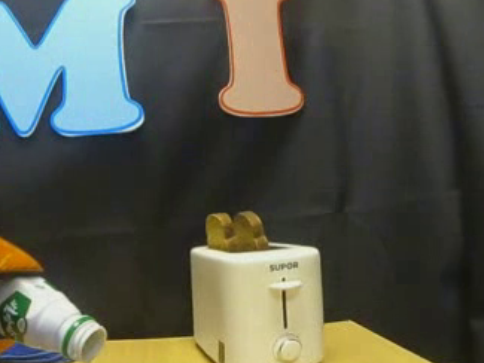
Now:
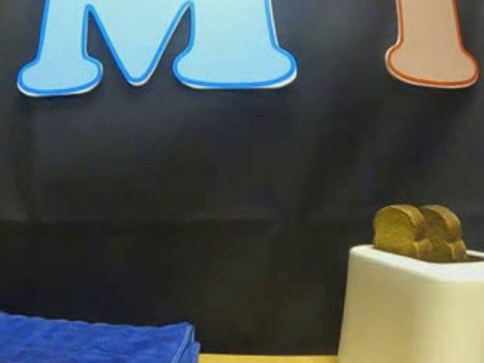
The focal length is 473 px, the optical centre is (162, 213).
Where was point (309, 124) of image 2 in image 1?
[161, 153]
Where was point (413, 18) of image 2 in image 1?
[243, 62]
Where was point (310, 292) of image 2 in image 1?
[171, 287]
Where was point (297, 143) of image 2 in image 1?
[148, 172]
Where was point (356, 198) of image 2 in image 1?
[201, 210]
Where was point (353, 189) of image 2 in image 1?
[199, 203]
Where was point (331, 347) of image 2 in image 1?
[189, 329]
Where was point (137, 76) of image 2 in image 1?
[24, 130]
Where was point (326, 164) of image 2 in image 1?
[173, 186]
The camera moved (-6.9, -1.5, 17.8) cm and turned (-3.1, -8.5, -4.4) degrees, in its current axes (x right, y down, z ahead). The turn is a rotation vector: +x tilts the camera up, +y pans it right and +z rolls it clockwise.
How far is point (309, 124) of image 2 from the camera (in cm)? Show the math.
Same point in image 1: (161, 153)
Lens distortion: too large to triangulate
Depth ≈ 54.5 cm
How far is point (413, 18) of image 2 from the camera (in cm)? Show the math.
Same point in image 1: (243, 62)
Lens distortion: too large to triangulate
Depth ≈ 52.3 cm
